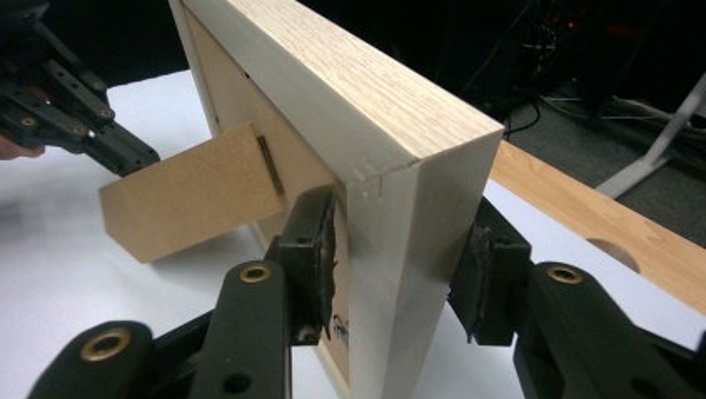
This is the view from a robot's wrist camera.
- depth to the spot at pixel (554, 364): 0.063 metres
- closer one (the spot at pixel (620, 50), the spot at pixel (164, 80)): the spot at pixel (164, 80)
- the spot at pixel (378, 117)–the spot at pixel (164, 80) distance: 0.530 metres
